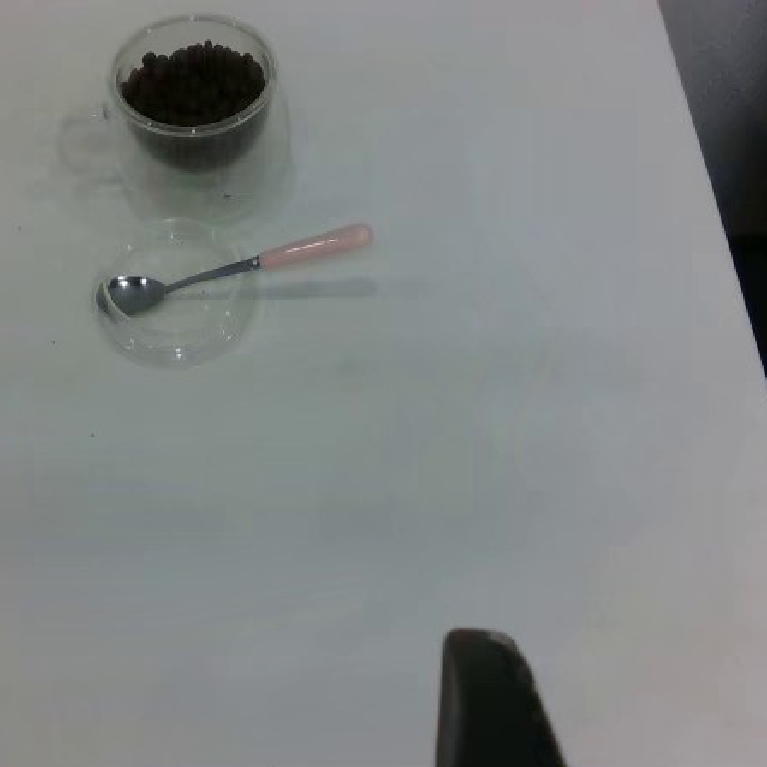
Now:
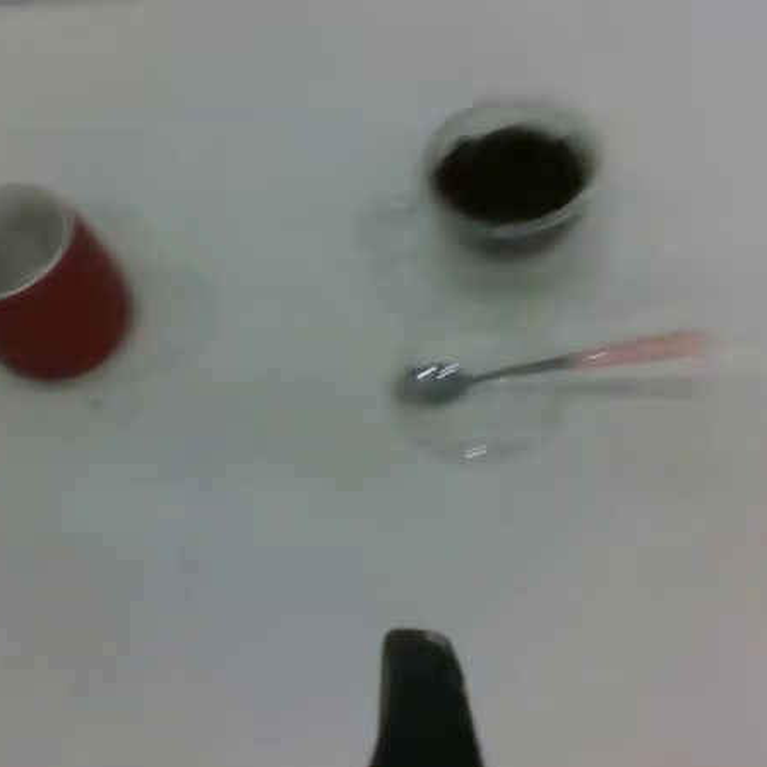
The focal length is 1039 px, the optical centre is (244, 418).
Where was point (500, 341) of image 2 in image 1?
[196, 252]
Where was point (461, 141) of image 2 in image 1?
[149, 57]
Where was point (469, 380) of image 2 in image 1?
[166, 289]
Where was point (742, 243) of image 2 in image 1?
[404, 163]
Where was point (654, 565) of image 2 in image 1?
[337, 440]
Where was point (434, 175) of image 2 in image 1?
[123, 86]
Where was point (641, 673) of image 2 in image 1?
[328, 535]
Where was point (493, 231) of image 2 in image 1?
[184, 133]
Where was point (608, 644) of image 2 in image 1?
[299, 512]
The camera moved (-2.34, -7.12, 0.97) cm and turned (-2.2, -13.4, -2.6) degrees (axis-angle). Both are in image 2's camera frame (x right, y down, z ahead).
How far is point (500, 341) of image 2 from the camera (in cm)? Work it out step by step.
In image 1: (196, 252)
Lens distortion: small
Corrected for the turn = (196, 252) rotated by (2.2, 13.4, 2.6) degrees = (451, 211)
Shift in y = 211 - 341 = -130 px
Pixels from centre = 211 - 418 = -207 px
Depth = (focal length * move down - pixels from centre * move ahead) / shift = (1039 * (-7.12) - (-207) * 0.97) / (-130) = (-7397.68 - (-200.79)) / (-130) = -7196.89 / (-130) = 55.4 cm
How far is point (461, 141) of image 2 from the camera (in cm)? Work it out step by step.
In image 1: (149, 57)
Lens distortion: small
Corrected for the turn = (149, 57) rotated by (2.2, 13.4, 2.6) degrees = (412, 10)
Shift in y = 10 - 141 = -131 px
Pixels from centre = 10 - 418 = -408 px
Depth = (focal length * move down - pixels from centre * move ahead) / shift = (1039 * (-7.12) - (-408) * 0.97) / (-131) = (-7397.68 - (-395.76)) / (-131) = -7001.92 / (-131) = 53.4 cm
